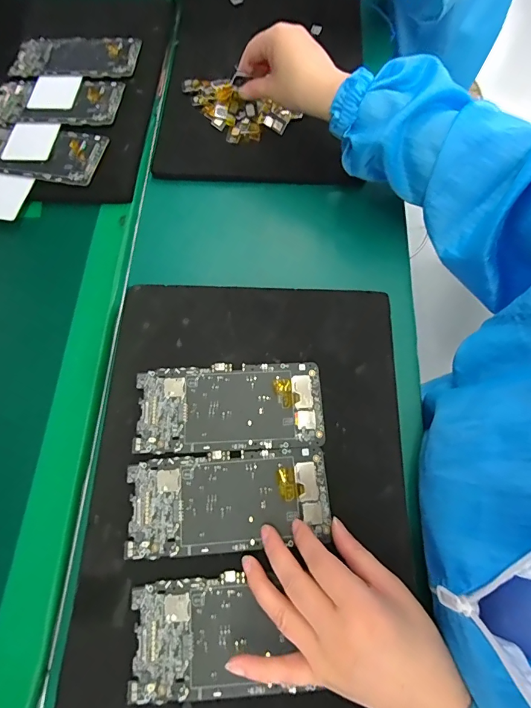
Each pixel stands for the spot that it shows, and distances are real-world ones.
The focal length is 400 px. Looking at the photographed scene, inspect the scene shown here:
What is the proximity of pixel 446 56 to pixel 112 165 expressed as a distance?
0.583 metres

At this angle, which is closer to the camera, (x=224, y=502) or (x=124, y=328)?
(x=224, y=502)

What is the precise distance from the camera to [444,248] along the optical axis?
370 millimetres

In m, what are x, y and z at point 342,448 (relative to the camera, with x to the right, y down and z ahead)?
(0.064, 0.079, 0.329)

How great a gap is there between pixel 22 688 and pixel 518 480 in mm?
369

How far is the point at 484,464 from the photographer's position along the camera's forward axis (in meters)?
0.250

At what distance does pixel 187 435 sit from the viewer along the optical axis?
32.6 cm

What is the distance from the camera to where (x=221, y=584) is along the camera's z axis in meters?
0.290

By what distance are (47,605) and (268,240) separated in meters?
0.400

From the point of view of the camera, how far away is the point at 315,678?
24.4 cm

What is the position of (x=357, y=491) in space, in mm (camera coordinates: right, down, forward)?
(73, 109, 313)

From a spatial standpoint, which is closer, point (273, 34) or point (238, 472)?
point (238, 472)

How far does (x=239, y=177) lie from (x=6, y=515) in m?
0.416

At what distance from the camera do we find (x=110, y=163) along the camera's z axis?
446mm

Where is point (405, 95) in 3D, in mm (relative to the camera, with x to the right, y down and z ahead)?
(126, -233, 360)

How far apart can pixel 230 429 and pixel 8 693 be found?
0.243 metres

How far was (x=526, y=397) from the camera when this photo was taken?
0.782 ft

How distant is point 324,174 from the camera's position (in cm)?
45.1

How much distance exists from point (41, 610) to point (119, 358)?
20.5cm

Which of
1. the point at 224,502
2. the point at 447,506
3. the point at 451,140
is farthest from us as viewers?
the point at 451,140

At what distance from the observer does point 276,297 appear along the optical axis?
37.7 cm

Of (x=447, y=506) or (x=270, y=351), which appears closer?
(x=447, y=506)

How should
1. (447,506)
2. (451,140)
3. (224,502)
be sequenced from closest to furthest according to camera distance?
(447,506) → (224,502) → (451,140)
